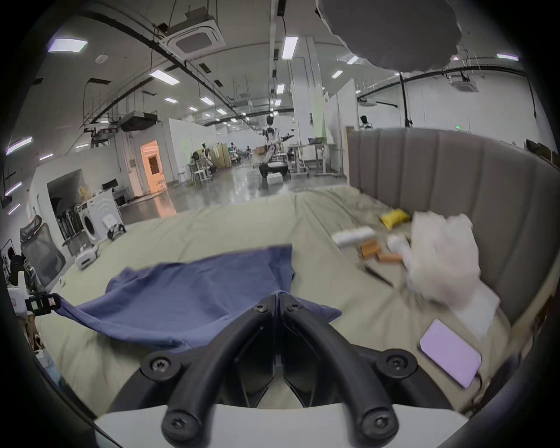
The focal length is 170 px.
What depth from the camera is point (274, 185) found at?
3317 millimetres

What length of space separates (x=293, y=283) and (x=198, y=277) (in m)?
0.258

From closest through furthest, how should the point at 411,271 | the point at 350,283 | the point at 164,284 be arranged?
the point at 411,271 → the point at 350,283 → the point at 164,284

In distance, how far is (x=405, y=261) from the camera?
341mm

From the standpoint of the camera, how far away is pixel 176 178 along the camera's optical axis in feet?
19.471

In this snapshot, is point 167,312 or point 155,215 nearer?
point 167,312

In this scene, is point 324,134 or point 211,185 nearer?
point 324,134

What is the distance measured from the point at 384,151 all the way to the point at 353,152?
11.29 inches

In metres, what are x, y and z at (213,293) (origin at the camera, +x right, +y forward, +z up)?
(-0.153, 0.338, -0.158)

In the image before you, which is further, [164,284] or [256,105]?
[256,105]

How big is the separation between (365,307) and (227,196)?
3277 mm

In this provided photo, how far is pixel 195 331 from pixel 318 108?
4375 mm

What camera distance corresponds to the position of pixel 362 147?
28.67 inches

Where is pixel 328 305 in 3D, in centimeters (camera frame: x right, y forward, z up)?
(9.8, 30.0, -16.4)

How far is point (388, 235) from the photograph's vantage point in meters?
0.463

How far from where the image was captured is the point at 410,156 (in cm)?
43.4

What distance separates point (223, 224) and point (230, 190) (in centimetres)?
312.6

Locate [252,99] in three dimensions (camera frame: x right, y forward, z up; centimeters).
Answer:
(-124.7, 603.1, 562.7)

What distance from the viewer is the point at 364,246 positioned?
42.8 centimetres

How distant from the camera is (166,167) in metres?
5.678

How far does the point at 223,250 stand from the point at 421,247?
0.556m

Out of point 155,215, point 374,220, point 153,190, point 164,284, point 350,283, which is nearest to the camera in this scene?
point 350,283

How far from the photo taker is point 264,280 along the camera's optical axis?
0.376 metres
